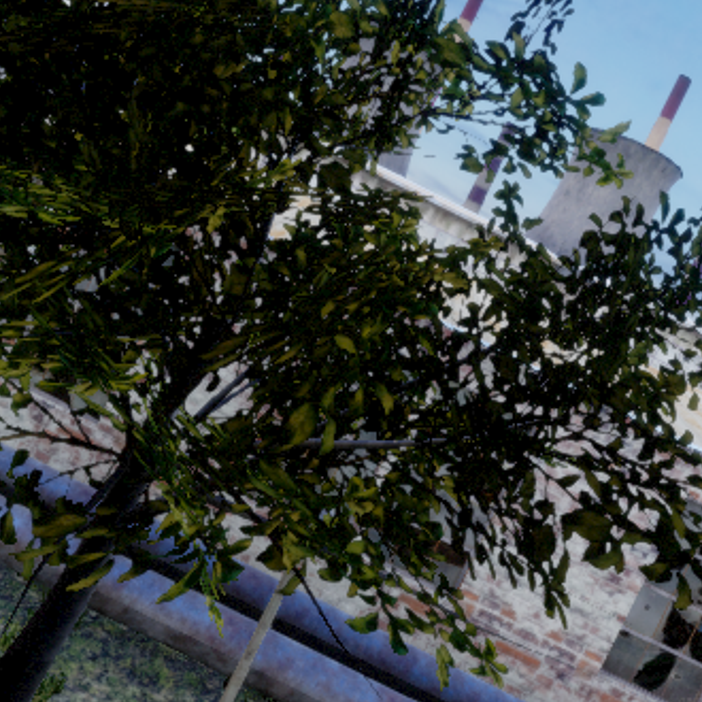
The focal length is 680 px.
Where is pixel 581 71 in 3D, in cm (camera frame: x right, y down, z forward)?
(146, -176, 393)

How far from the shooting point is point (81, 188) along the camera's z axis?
268 cm

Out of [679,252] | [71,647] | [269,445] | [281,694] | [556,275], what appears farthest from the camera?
[71,647]

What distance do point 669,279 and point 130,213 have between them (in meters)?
3.26

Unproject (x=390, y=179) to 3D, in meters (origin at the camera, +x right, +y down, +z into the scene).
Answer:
(1.98, -8.34, 31.62)

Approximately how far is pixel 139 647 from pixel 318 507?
6.35 m

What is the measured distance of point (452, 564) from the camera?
1536cm

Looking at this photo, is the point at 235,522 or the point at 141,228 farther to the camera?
the point at 235,522

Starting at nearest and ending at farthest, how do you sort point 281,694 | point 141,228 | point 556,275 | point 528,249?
1. point 141,228
2. point 556,275
3. point 528,249
4. point 281,694

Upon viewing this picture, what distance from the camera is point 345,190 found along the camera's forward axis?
3710 millimetres

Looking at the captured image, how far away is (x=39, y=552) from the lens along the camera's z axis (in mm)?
3999

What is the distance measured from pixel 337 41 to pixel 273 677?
6.70 meters

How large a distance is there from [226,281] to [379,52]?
98.9 inches

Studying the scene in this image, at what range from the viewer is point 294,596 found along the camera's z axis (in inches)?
368

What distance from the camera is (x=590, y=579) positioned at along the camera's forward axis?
1113cm

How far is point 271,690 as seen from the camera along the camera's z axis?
8.22m

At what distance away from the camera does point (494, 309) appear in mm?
3998

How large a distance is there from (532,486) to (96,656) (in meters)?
7.84

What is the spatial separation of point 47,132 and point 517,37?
3291mm

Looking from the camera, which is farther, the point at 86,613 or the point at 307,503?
the point at 86,613

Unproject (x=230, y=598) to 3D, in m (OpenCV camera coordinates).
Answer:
(-1.42, 2.95, 9.22)

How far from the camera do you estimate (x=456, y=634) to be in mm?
3791

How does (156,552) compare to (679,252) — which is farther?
(156,552)
